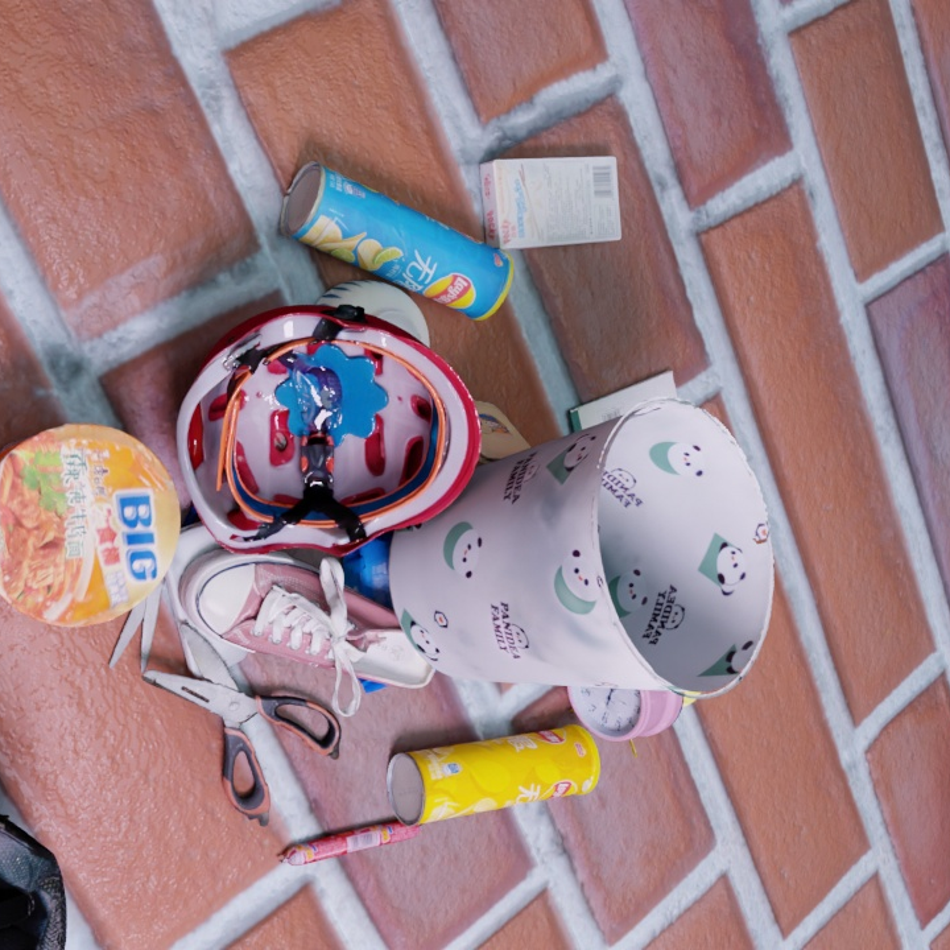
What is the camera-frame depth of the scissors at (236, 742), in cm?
106.8
